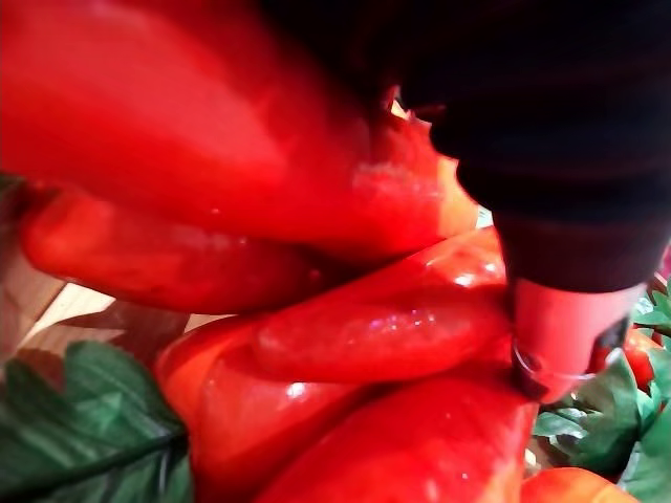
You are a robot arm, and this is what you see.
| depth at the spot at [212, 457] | 0.073 metres |
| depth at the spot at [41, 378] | 0.086 metres |
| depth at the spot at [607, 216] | 0.051 metres |
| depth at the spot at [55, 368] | 0.116 metres |
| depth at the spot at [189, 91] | 0.049 metres |
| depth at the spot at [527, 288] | 0.068 metres |
